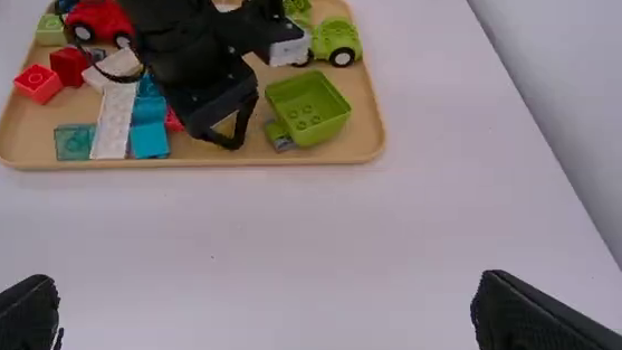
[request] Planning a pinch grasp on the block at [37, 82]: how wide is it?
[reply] 37 millimeters
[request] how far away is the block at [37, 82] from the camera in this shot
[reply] 440 millimeters
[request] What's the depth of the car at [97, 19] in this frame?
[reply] 492 millimeters
